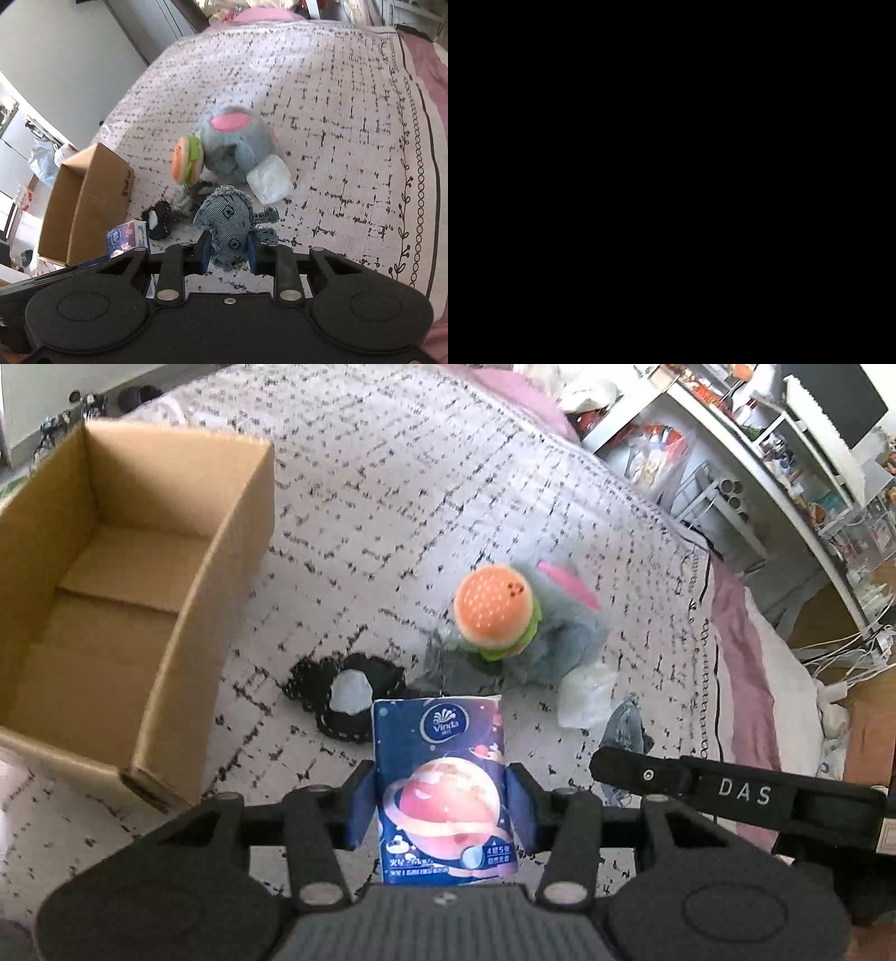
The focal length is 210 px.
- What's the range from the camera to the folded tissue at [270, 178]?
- Close to 20.8 cm.
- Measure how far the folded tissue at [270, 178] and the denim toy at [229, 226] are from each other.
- approx 9.3 cm
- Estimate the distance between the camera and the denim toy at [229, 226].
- 13.0 cm, roughly.
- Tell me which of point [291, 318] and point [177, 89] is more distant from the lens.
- I think point [177, 89].
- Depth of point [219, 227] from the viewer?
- It's about 13.1 cm away.
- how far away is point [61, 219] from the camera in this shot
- Depth: 30.6 cm.
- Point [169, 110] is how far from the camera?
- 40.1 cm.
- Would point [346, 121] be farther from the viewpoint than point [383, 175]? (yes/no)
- Yes
